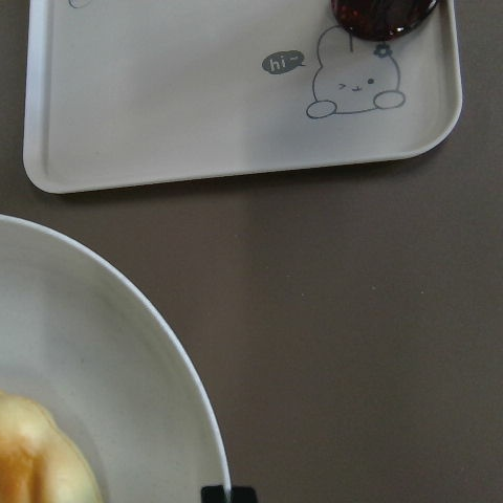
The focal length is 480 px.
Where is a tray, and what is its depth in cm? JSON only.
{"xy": [167, 89], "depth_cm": 35.6}
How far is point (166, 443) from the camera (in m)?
0.175
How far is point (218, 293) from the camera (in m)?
0.325
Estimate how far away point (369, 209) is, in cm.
30.0
